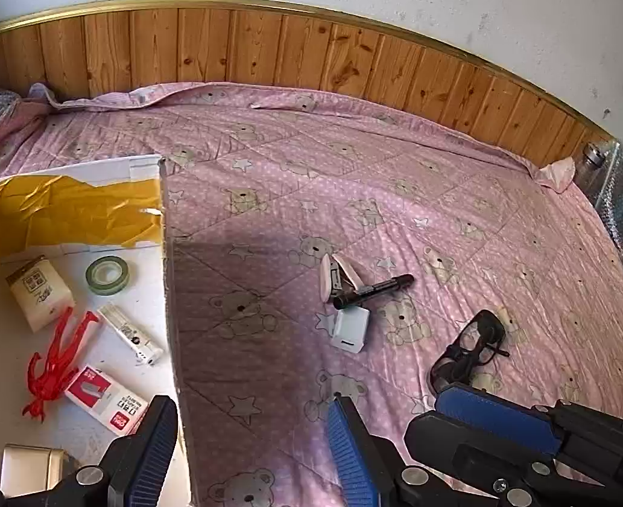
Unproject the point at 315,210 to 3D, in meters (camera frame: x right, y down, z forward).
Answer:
(0.006, -0.058, 0.505)

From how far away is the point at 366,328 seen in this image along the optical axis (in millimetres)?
370

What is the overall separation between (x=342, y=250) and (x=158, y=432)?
0.390m

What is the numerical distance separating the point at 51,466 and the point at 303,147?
0.580m

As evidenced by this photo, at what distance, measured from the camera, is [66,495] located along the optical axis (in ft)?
0.176

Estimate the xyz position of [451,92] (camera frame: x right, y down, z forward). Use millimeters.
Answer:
(317, -360, 727)

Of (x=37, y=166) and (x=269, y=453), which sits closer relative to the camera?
(x=269, y=453)

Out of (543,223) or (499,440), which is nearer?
(499,440)

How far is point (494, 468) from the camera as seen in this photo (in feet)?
0.298

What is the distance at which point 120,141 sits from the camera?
0.520 metres

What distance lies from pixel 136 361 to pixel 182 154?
0.343 metres

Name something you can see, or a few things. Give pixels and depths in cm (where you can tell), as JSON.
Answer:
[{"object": "pink-white clip", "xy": [335, 274], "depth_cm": 41.0}, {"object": "black marker", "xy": [374, 290], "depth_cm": 39.6}, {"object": "metal bottle", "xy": [592, 165]}, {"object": "wooden headboard", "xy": [251, 50], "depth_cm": 62.1}, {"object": "white charger cube", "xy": [351, 331], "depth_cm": 35.9}, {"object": "green tape roll", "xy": [107, 274], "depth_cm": 35.2}]

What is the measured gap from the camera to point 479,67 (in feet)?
2.233

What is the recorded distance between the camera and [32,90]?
1.780 feet

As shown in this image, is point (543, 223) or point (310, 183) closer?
point (310, 183)

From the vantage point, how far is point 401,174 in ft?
2.124

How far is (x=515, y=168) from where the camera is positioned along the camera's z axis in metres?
0.845

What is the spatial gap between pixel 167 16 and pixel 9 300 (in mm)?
548
